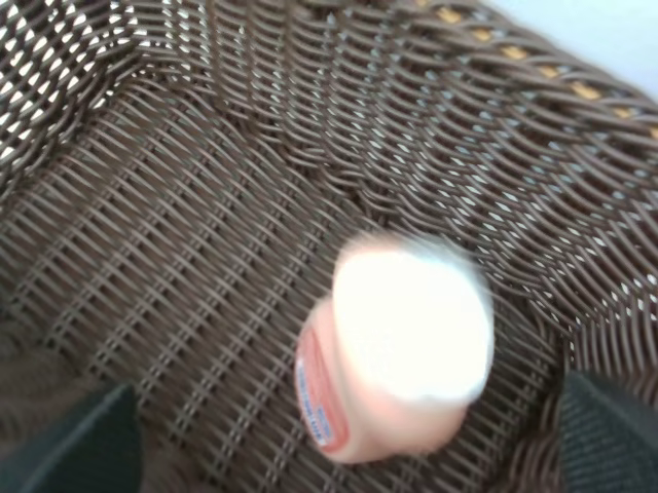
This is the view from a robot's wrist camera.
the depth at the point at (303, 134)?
257 millimeters
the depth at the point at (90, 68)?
270 millimeters
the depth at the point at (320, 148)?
260 millimeters
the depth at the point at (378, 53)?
199 millimeters
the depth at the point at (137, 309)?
256 millimeters
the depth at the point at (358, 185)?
268 millimeters
